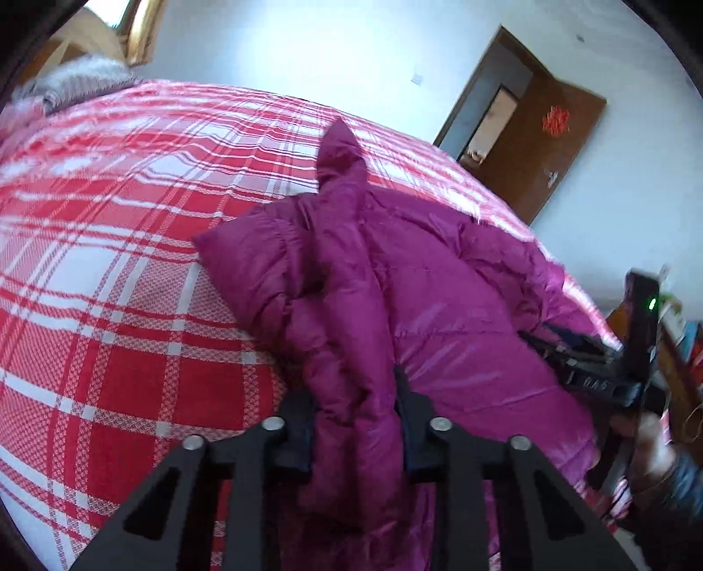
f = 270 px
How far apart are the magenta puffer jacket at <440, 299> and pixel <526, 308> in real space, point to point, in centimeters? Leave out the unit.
14
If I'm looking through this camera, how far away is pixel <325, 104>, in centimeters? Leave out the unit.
170
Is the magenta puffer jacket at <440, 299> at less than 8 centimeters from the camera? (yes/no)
no
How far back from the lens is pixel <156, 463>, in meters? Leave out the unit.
0.07
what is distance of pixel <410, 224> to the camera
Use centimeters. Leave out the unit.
20
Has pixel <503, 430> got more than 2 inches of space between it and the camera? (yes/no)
yes
